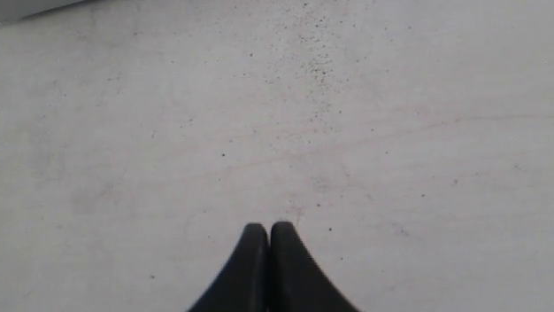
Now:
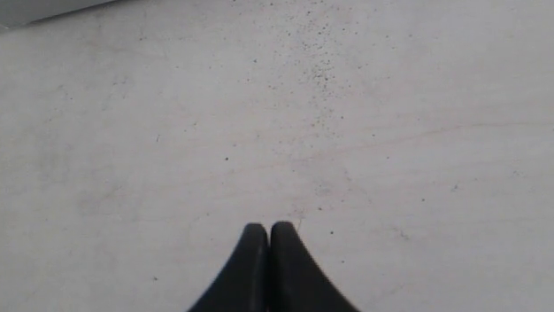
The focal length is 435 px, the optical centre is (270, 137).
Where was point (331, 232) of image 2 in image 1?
[329, 229]
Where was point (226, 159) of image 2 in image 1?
[223, 155]
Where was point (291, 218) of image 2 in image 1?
[289, 215]
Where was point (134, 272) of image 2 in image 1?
[132, 270]
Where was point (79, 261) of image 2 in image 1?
[75, 259]
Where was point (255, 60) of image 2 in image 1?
[251, 54]
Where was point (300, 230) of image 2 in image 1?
[299, 229]
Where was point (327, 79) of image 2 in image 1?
[324, 73]
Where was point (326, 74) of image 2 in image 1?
[323, 68]
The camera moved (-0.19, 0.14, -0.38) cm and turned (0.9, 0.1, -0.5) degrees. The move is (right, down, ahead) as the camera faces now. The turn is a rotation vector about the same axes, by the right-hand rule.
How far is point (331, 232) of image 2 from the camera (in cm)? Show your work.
Match in image 1: (329, 229)
Lens distortion: small
Without the rotation = (329, 229) rotated by (-0.9, -0.1, 0.5) degrees = (328, 237)
Disparity in y = 237 - 232 = 5 px, too small to triangulate
Depth ≈ 21.0 cm
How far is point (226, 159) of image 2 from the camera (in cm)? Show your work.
Match in image 1: (223, 155)
Lens distortion: small
Without the rotation = (223, 155) rotated by (-0.9, -0.1, 0.5) degrees = (222, 161)
Disparity in x = 222 - 226 = -4 px, too small to triangulate
Depth ≈ 23.1 cm
